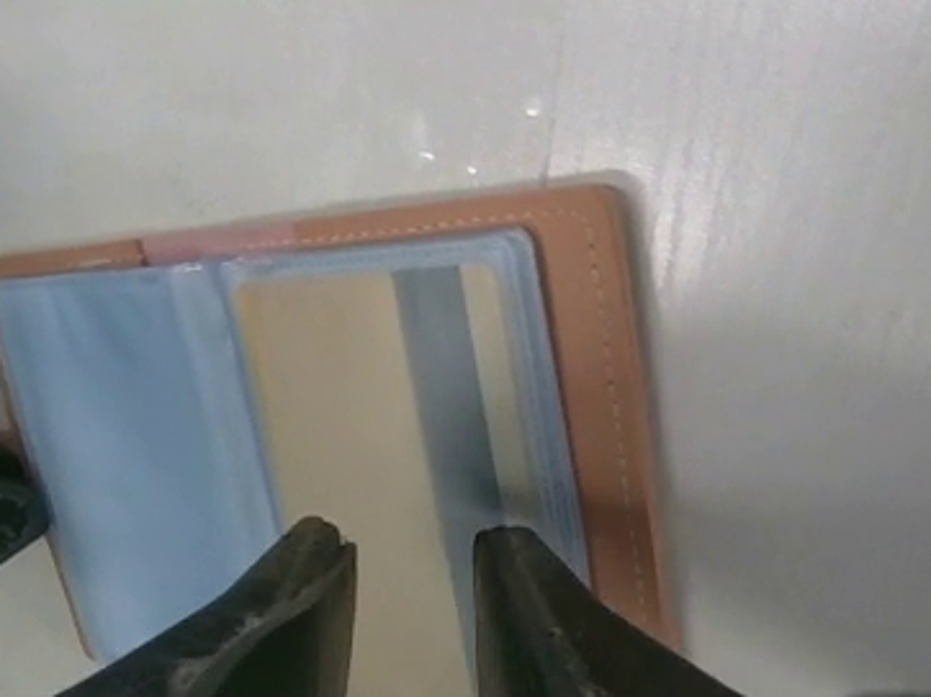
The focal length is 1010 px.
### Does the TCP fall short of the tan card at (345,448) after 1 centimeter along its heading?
Yes.

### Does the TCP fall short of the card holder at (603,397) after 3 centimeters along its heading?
No.

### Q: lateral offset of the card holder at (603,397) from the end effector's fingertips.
Right: 2.9 centimeters.

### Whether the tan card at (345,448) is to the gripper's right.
No.

